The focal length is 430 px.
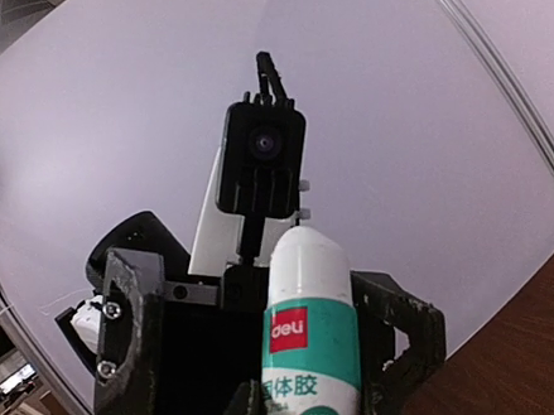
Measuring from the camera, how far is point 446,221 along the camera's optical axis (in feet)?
2.397

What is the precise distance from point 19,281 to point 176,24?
1.753 ft

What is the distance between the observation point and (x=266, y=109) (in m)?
0.183

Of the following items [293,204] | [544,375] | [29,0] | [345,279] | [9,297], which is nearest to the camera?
[345,279]

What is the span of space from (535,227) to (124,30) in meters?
0.867

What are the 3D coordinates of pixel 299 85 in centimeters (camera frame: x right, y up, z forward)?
(3.8, 20.8, 70.8)

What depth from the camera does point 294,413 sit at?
8.0 cm

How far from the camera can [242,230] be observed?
0.192 meters

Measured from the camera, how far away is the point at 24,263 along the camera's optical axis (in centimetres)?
66.8

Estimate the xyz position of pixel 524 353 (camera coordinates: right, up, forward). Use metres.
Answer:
(0.360, -0.223, 0.536)

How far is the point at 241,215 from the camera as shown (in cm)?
18.7

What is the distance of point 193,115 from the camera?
0.693 m

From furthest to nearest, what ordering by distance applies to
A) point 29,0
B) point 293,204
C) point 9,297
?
point 29,0, point 9,297, point 293,204

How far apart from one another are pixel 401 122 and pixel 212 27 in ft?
1.227

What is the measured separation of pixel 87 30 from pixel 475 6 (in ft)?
2.383

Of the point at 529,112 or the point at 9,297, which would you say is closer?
the point at 9,297

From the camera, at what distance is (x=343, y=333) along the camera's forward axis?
0.303ft

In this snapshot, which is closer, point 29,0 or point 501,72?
point 501,72

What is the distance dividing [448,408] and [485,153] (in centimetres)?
46.5

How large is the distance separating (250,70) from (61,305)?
0.525 m

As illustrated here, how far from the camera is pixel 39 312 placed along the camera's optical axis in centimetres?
67.0

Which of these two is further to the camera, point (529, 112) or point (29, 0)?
point (29, 0)

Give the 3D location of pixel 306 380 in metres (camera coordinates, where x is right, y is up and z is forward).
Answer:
(0.006, -0.036, 0.083)
